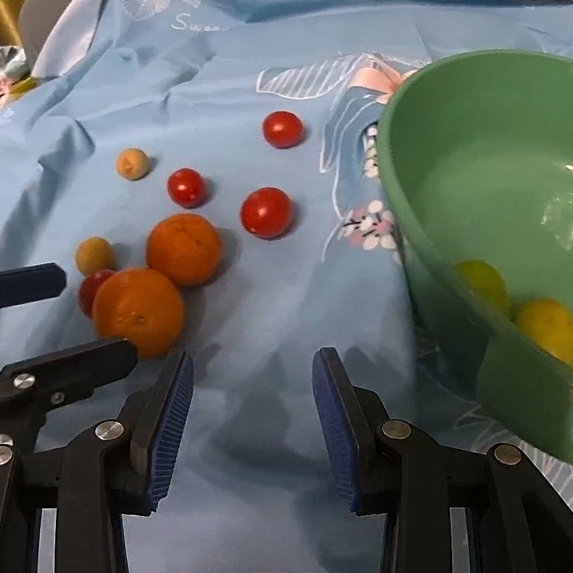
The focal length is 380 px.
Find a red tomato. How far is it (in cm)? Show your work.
Position in the image: (266, 211)
Opposite edges: (255, 235), (278, 188)
Size in pixels = √((278 - 255)² + (235 - 188)²) = 52 px
Physical size ≈ 2.9 cm
Distance from the camera = focal length · physical size / size in pixels = 380 · 2.9 / 52 = 21.2 cm
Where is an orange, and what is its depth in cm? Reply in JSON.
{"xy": [139, 306], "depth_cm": 16.5}
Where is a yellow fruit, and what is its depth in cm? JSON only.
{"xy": [545, 322], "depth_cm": 11.4}
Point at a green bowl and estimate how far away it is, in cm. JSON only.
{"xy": [535, 165], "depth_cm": 18.4}
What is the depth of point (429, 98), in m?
0.166
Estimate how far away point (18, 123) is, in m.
0.431
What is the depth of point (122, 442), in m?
0.073
